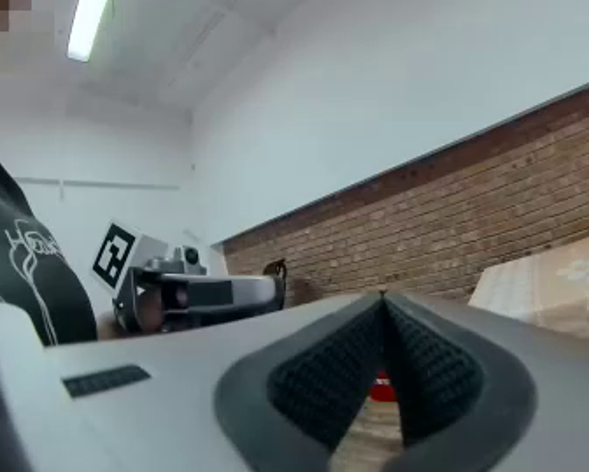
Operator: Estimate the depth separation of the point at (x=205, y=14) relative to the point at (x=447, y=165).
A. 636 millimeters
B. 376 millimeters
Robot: A
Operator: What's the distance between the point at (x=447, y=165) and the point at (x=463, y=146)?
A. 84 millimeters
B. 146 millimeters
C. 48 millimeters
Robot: B
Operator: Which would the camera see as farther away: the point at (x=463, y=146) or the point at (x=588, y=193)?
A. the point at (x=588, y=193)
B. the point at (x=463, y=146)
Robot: B
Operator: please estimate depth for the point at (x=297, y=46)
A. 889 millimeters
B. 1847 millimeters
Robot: B
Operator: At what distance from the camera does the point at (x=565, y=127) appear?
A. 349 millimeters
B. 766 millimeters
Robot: B
